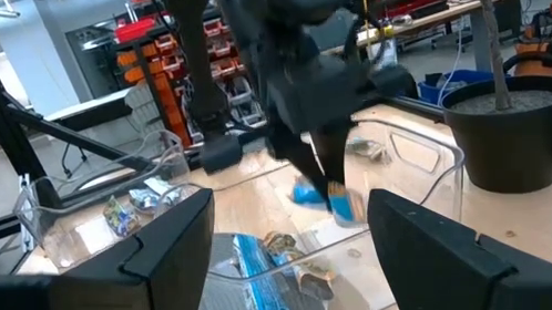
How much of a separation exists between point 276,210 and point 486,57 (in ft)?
10.14

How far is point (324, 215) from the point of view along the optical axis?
45.2 cm

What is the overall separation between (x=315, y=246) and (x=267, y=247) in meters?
0.05

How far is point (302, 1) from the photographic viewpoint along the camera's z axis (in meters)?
0.21

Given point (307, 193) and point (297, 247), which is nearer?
point (307, 193)

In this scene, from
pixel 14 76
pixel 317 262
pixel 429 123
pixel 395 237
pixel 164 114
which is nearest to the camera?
pixel 395 237

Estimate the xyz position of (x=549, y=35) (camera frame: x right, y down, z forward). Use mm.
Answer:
(1758, -770, 2348)

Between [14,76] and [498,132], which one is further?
[14,76]

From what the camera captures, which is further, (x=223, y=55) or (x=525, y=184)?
(x=223, y=55)

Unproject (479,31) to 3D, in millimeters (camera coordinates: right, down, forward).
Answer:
(1598, -975, 2844)

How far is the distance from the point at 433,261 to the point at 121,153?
728 millimetres

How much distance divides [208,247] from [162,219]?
0.060 ft

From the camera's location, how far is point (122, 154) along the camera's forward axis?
2.346 feet

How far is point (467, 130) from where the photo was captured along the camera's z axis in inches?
15.23

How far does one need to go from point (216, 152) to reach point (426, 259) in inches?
8.37

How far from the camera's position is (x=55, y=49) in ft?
15.02

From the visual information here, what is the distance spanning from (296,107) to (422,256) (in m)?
0.17

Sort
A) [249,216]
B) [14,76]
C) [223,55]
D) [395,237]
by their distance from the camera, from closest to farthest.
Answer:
[395,237]
[249,216]
[223,55]
[14,76]

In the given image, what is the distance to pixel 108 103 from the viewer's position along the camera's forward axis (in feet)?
15.16

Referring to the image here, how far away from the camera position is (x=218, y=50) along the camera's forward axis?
2.31 meters

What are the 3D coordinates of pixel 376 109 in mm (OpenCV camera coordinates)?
(210, -97, 761)

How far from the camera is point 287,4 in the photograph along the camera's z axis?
21.3 cm

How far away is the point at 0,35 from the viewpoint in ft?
14.21
